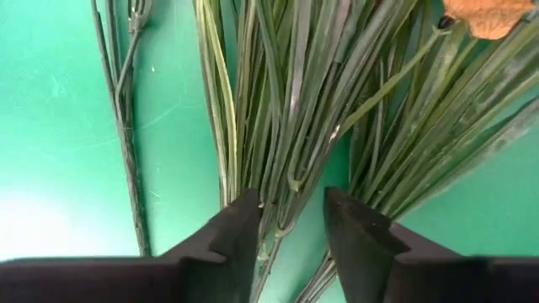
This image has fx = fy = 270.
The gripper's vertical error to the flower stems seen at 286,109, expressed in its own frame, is 0.032 meters up.
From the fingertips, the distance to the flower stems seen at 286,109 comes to 0.035 meters.
